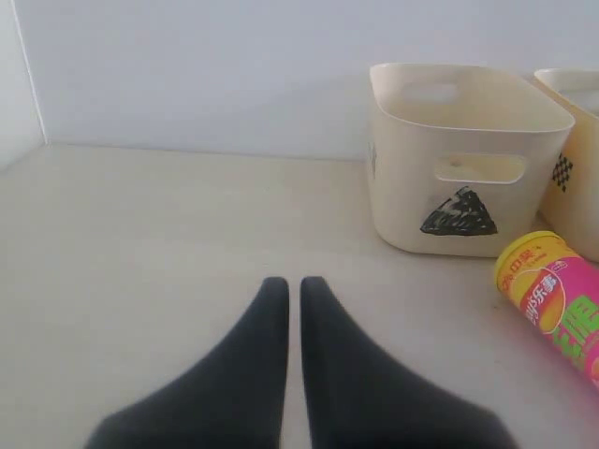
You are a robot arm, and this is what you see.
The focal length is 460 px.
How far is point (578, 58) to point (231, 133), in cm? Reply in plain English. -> Between point (578, 58) and point (231, 133), the distance is 47.3 cm.
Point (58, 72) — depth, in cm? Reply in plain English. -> The depth of point (58, 72) is 66.3 cm.
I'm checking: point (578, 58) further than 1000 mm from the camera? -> No.
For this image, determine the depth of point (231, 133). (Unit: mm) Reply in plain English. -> The camera sees point (231, 133) at a depth of 690 mm.
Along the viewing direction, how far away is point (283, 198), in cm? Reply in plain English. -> In camera coordinates, point (283, 198) has a depth of 59.2 cm.
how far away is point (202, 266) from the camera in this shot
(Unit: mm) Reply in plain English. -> The z-distance from the camera to point (202, 266) is 465 mm.
